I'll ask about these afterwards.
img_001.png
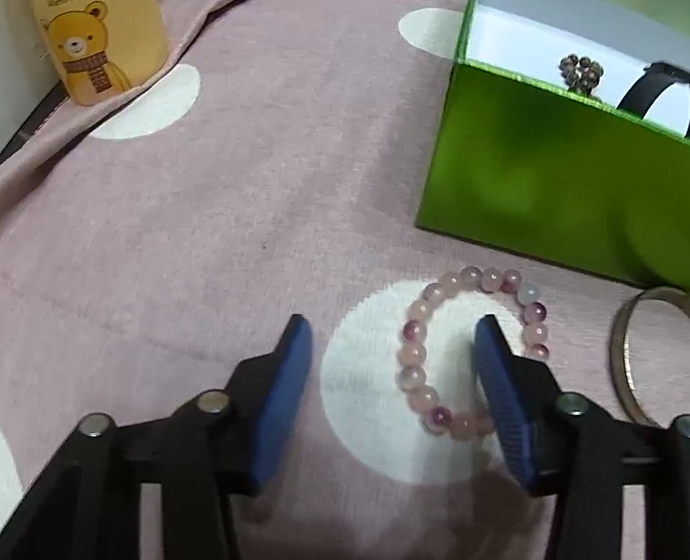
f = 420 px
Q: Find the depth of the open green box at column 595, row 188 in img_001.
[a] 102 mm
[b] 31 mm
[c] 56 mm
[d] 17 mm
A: a
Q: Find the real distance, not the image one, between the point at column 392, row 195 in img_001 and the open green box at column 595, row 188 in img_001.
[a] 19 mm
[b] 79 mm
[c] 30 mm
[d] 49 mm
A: b
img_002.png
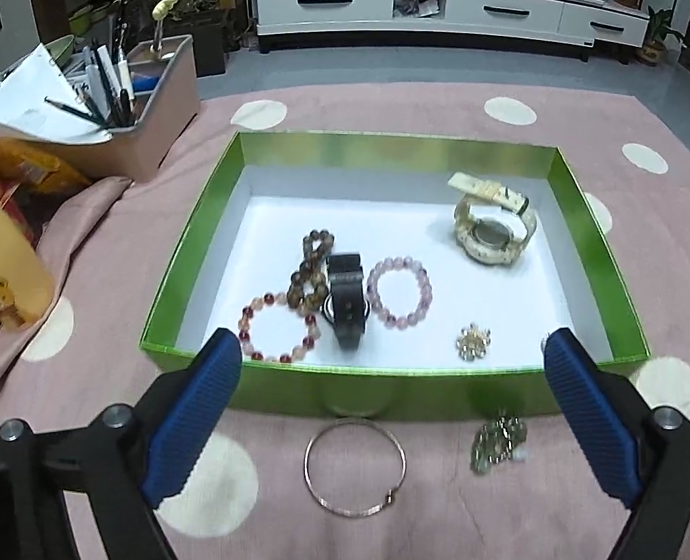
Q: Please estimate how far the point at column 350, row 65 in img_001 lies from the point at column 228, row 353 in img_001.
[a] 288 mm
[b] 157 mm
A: b
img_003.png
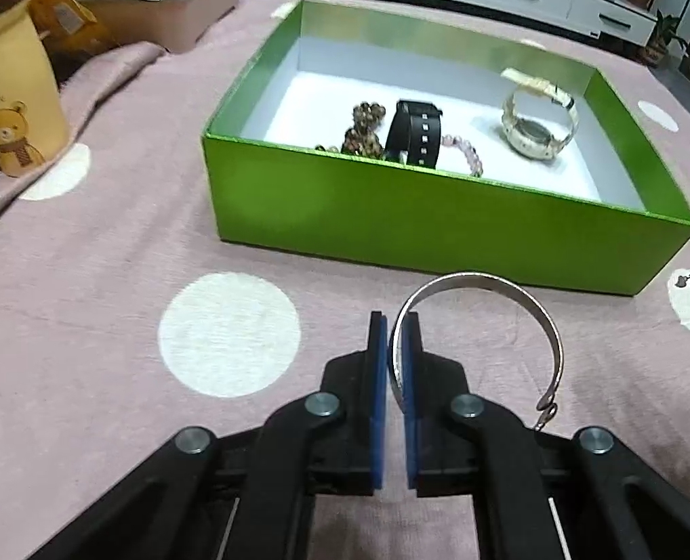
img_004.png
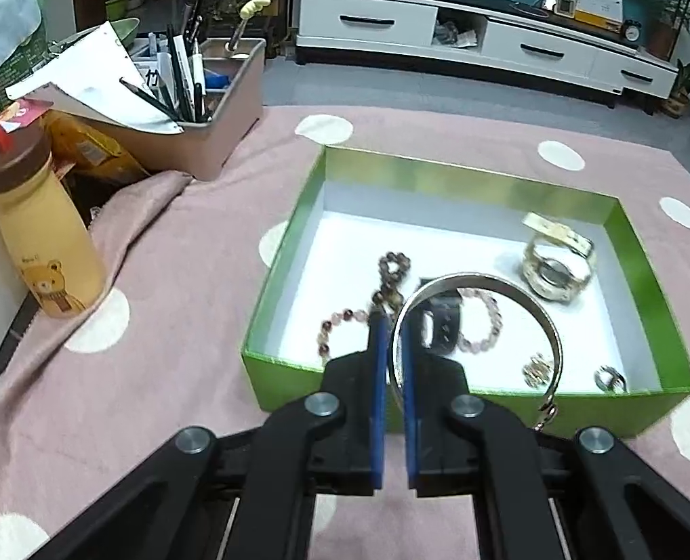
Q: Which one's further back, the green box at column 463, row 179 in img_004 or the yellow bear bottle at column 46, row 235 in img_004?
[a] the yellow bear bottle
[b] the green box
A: b
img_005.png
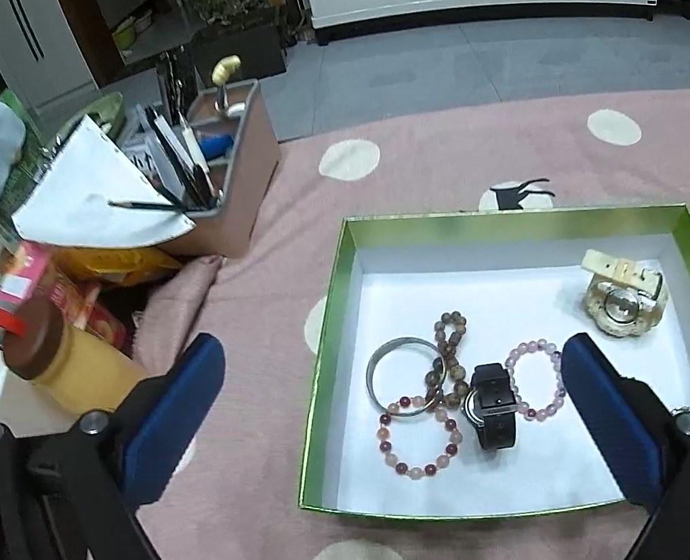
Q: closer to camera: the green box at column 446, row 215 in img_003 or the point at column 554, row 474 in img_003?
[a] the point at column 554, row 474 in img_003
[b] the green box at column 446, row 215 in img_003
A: a
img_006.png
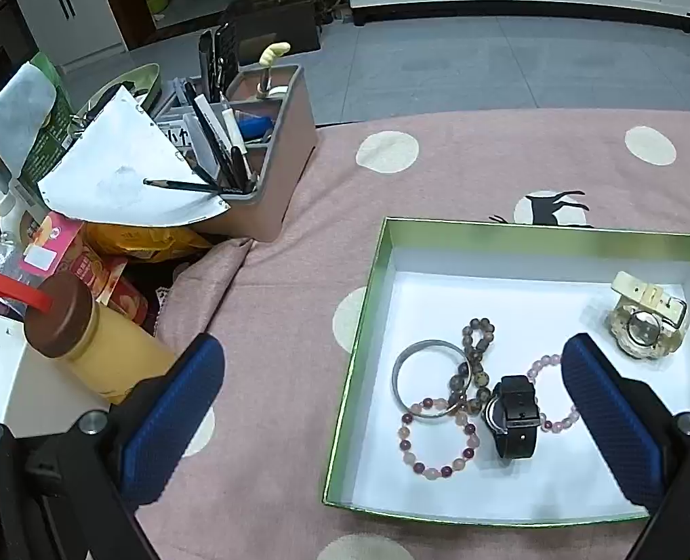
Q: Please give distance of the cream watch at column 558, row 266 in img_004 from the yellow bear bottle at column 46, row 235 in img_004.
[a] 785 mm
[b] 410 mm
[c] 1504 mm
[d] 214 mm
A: b
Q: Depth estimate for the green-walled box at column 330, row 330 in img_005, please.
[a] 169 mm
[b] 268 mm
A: b
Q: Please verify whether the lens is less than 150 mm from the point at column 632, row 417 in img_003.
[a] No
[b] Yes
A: a
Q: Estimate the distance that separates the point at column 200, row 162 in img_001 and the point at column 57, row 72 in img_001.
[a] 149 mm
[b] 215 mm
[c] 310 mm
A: a
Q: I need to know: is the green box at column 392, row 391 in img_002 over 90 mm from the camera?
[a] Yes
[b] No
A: a
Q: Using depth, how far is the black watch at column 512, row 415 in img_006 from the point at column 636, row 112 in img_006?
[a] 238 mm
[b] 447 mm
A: b
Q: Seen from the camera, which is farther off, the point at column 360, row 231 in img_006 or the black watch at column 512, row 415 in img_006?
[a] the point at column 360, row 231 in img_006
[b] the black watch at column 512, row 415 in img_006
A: a
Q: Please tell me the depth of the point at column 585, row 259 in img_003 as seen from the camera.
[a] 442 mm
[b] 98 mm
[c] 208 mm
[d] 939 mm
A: c
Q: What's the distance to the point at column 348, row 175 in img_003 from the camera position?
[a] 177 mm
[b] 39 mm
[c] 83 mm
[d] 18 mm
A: a
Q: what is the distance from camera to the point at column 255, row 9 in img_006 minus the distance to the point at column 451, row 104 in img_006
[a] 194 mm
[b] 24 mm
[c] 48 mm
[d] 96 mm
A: a
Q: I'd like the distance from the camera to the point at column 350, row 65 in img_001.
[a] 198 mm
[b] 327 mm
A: a
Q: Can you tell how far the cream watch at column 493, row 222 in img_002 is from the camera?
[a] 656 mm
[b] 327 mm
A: b
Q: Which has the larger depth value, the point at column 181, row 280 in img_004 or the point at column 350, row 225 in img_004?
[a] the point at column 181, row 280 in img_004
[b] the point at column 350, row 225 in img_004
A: b
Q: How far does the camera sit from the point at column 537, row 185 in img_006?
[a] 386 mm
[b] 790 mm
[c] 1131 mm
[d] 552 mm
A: a
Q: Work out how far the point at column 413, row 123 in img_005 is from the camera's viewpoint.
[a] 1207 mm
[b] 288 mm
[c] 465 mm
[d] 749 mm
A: c
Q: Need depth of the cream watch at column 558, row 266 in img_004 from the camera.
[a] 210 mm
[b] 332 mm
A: b
